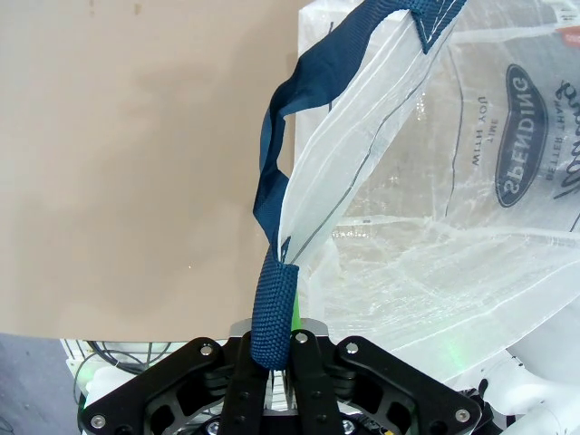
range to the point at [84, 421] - 6.3 centimetres
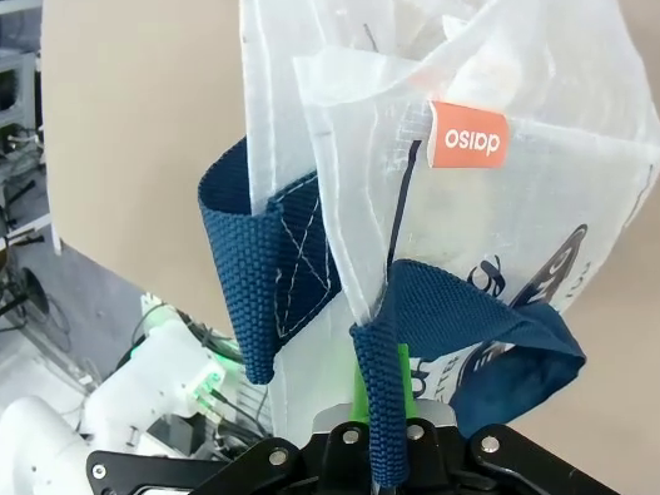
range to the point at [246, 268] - 9.4 centimetres
